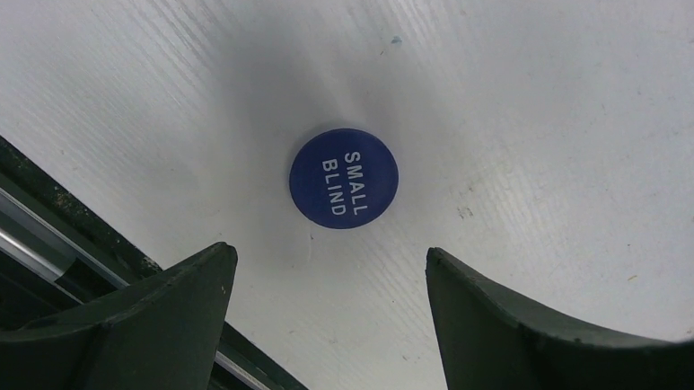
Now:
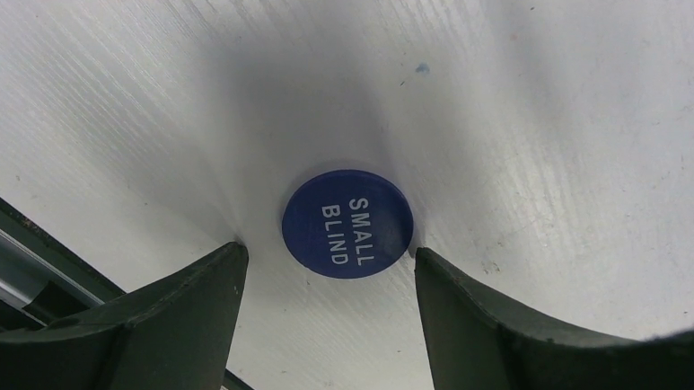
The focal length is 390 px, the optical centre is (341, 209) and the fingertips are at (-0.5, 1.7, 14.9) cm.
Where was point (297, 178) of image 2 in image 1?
[300, 138]
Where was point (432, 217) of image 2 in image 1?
[413, 167]
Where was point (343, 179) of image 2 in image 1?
[338, 136]
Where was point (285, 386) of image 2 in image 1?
[293, 347]
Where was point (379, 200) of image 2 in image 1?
[369, 153]
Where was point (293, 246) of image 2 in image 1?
[299, 201]
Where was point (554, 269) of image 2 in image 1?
[517, 210]
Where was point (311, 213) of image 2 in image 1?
[313, 168]
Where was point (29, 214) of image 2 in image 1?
[68, 186]
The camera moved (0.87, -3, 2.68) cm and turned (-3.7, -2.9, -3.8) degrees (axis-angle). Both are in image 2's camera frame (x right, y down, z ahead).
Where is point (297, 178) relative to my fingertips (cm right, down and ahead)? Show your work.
Same point in image 1: (300, 138)
Lens distortion: small
Corrected for the turn = (300, 138) rotated by (3.7, 2.9, 3.8) degrees = (325, 110)
Shift in y = 110 − 178 = -68 px
Pixels from centre = 110 − 209 = -99 px
Depth = (focal length × move down − pixels from centre × move ahead) / shift = (390 × (-3) − (-99) × 2.68) / (-68) = (-1170 − (-265.32)) / (-68) = -904.68 / (-68) = 13.3 cm
Right of the camera = (x − centre x) × depth / focal length = (297 − 341) × 13.3 / 390 = -1.5 cm
Down from the camera = (y − centre y) × depth / focal length = (178 − 209) × 13.3 / 390 = -1.1 cm
From the fingertips = (right, down, depth) − fingertips = (-1.5, -1.1, 13.3) − (-0.5, 1.7, 14.9) = (-1.0, -2.8, -1.6) cm
Between the fingers? no
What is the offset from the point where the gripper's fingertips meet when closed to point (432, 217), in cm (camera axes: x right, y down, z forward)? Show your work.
Same point in image 1: (413, 167)
Lens distortion: small
Corrected for the turn = (413, 167) rotated by (3.7, 2.9, 3.8) degrees = (438, 146)
Shift in y = 146 − 217 = -71 px
Pixels from centre = 146 − 209 = -63 px
Depth = (focal length × move down − pixels from centre × move ahead) / shift = (390 × (-3) − (-63) × 2.68) / (-71) = (-1170 − (-168.84)) / (-71) = -1001.16 / (-71) = 14.1 cm
Right of the camera = (x − centre x) × depth / focal length = (432 − 341) × 14.1 / 390 = 3.3 cm
Down from the camera = (y − centre y) × depth / focal length = (217 − 209) × 14.1 / 390 = 0.3 cm
From the fingertips = (right, down, depth) − fingertips = (3.3, 0.3, 14.1) − (-0.5, 1.7, 14.9) = (3.8, -1.4, -0.8) cm
Between the fingers? maybe
